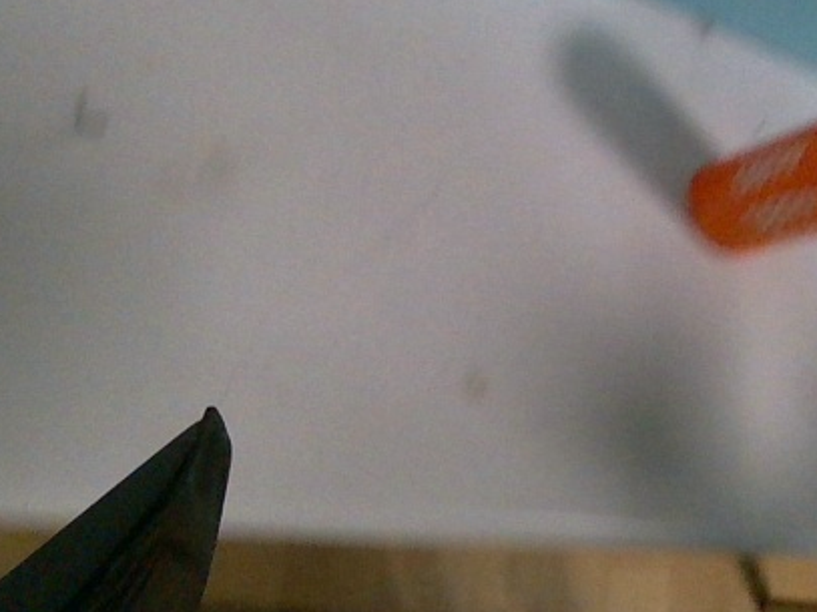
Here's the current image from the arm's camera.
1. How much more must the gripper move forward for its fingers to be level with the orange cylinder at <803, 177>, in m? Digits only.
0.202
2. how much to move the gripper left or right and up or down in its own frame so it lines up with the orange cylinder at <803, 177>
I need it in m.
right 0.120, down 0.056
